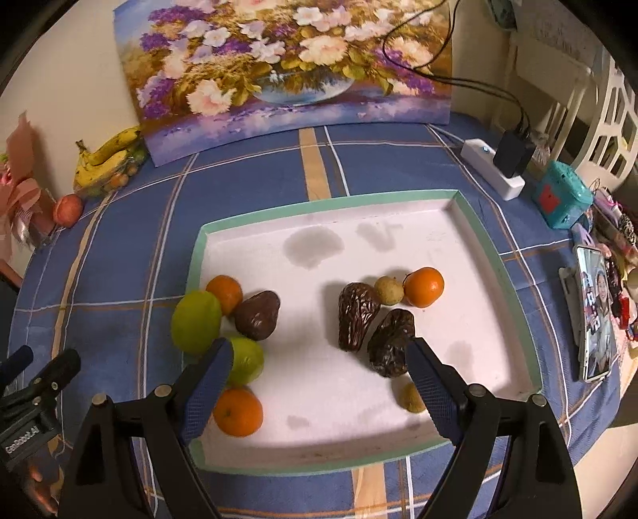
- How much jaw opening does the dark wrinkled fruit at (359, 303) require? (in m) Return JSON.
- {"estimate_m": 0.027}
- Out of the flower painting and the orange at (238, 413), which is closer in? Return JSON.
- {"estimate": "orange"}
- how far away is the tray at (331, 413) from the camera in this shot
(in m) Return JSON.
- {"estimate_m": 0.167}
- How long is the dark wrinkled fruit at (359, 303), measured along its longest visible side? (in m) Return JSON.
- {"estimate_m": 0.050}
